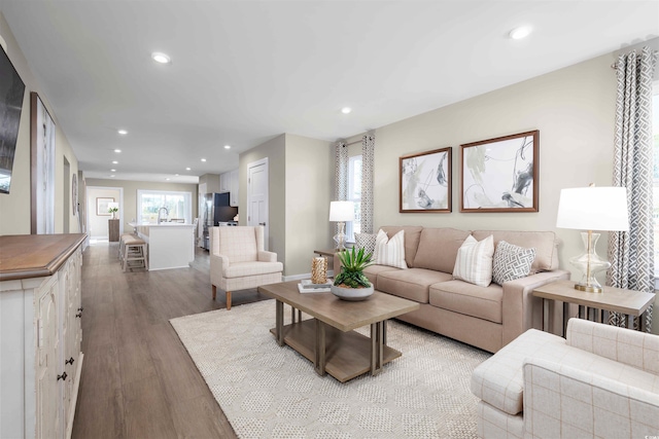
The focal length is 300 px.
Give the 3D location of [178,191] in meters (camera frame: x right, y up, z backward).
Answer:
(-6.20, 1.14, -12.20)

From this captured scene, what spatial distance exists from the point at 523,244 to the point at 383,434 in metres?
2.12

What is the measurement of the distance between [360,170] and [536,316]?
332 cm

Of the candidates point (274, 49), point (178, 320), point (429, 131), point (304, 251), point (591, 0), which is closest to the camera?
point (591, 0)

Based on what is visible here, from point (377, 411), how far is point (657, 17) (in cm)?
320

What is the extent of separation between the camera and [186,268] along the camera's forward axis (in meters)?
6.07

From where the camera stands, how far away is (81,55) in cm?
248

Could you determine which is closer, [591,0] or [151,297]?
[591,0]

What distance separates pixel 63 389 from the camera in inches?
51.9

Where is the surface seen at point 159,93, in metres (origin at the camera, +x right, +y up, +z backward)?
(-1.88, 1.40, -3.28)

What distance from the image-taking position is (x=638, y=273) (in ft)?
7.48

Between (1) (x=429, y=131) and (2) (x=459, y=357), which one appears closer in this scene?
(2) (x=459, y=357)

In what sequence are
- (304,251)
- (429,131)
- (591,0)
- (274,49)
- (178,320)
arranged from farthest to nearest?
1. (304,251)
2. (429,131)
3. (178,320)
4. (274,49)
5. (591,0)

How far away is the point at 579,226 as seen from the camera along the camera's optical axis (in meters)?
2.07

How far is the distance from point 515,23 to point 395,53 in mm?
848

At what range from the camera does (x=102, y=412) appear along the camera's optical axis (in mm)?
1711

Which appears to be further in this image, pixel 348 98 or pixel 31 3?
pixel 348 98

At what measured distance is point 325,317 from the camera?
1.91 metres

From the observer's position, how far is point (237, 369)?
2156 millimetres

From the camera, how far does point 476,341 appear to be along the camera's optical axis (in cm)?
241

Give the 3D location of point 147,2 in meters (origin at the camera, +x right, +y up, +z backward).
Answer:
(-1.14, 1.37, -1.87)

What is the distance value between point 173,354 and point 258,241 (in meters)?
2.11

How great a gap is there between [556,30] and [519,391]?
2453 millimetres
